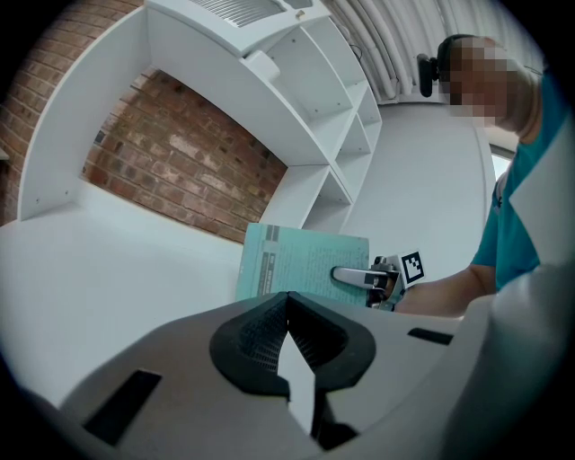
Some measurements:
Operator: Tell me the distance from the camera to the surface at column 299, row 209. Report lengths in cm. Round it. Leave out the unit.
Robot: 46
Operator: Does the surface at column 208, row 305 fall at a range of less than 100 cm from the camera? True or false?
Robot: true
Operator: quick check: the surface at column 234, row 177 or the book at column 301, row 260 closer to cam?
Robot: book at column 301, row 260
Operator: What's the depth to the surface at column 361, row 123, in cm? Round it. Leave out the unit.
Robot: 49
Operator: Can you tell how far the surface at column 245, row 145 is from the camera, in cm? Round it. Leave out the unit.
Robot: 52
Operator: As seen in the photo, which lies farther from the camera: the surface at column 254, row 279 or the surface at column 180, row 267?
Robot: surface at column 180, row 267
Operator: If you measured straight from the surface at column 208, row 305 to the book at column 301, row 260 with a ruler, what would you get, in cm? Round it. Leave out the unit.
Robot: 44
